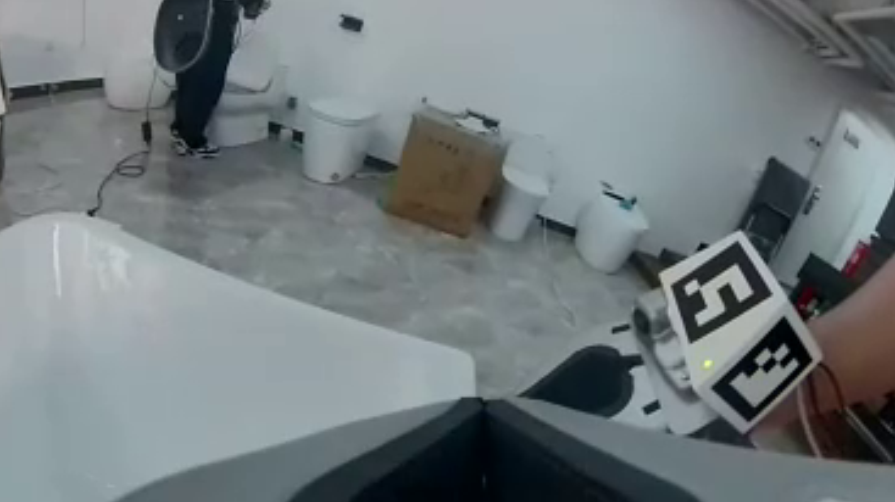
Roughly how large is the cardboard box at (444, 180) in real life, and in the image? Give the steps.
Real size ≈ 62.4 cm
Edge pixels: (430, 224), (462, 129)
Apparent size = √((462 - 430)² + (224 - 129)²) = 100 px
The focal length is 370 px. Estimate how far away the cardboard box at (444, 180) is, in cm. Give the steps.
Depth = focal length · real size / apparent size = 370 · 62.4 / 100 = 230.9 cm
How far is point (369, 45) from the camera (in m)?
2.663
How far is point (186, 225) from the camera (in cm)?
138.7
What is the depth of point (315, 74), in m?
2.718
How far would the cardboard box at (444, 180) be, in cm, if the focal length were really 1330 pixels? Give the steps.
Depth = focal length · real size / apparent size = 1330 · 62.4 / 100 = 829.9 cm
